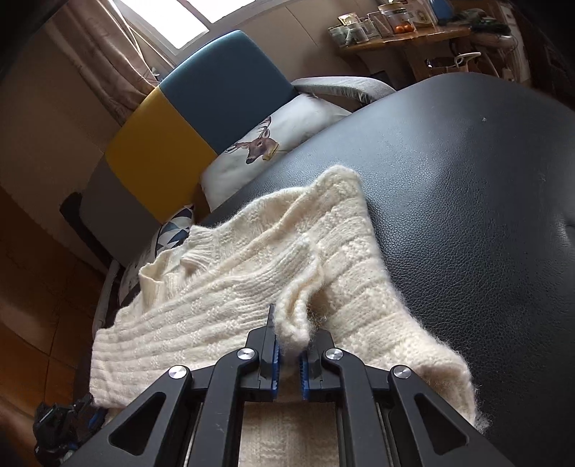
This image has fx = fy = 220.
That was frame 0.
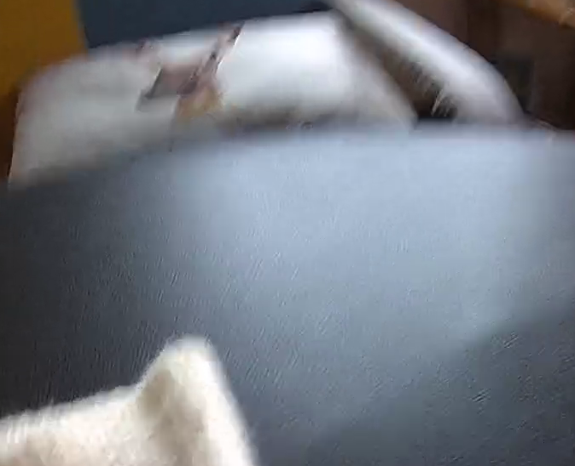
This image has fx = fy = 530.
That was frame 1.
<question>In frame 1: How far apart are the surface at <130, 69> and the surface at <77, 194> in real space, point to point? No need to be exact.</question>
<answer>about 16 inches</answer>
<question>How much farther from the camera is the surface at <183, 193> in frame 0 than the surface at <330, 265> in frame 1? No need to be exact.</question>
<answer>20 inches</answer>
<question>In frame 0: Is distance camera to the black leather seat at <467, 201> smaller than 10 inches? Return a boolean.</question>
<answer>true</answer>
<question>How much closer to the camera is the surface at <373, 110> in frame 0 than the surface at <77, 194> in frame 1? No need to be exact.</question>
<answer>3 inches</answer>
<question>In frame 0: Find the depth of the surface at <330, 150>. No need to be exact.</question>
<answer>about 9 inches</answer>
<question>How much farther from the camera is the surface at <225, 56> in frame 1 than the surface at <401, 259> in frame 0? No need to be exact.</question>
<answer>22 inches</answer>
